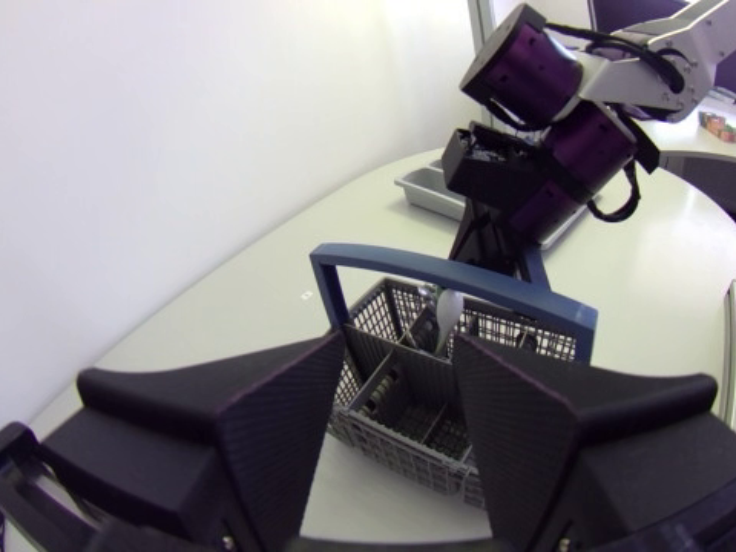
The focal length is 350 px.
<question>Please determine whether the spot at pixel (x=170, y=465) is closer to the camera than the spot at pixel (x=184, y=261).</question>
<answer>Yes</answer>
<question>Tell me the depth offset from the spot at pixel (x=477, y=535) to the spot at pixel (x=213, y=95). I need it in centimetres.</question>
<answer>35.7 cm</answer>
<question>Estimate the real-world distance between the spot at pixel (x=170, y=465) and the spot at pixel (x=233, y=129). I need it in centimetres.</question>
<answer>74.9 cm</answer>
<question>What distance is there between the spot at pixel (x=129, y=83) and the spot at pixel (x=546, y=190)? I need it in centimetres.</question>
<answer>69.4 cm</answer>
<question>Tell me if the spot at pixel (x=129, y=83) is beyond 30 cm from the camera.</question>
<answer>Yes</answer>
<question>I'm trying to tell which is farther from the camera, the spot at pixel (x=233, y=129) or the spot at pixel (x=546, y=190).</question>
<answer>The spot at pixel (x=233, y=129)</answer>
